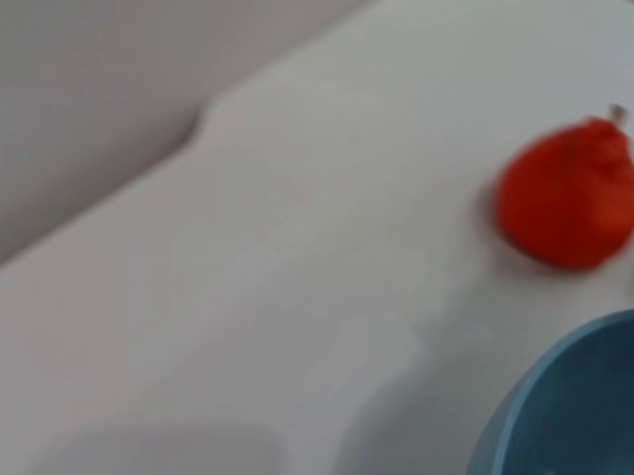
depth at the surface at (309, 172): 38.9 cm.
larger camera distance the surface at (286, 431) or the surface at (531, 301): The surface at (531, 301).
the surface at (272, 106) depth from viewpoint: 42.7 cm.
